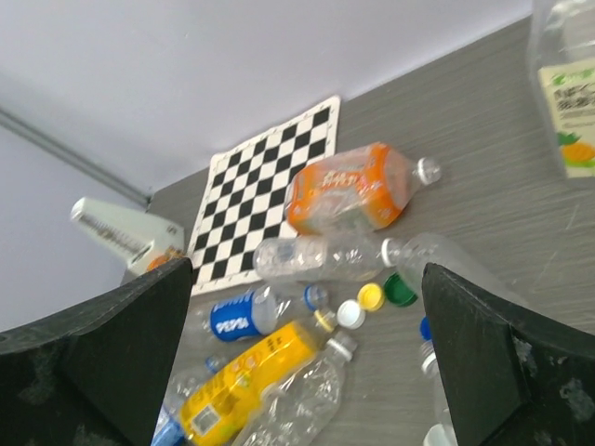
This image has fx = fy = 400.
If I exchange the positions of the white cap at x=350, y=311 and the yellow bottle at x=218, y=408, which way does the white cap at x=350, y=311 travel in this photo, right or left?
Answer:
left
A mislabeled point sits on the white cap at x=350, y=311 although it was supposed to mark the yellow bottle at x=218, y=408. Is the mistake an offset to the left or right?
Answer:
right
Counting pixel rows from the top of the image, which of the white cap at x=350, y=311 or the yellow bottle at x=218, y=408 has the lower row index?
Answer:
the white cap
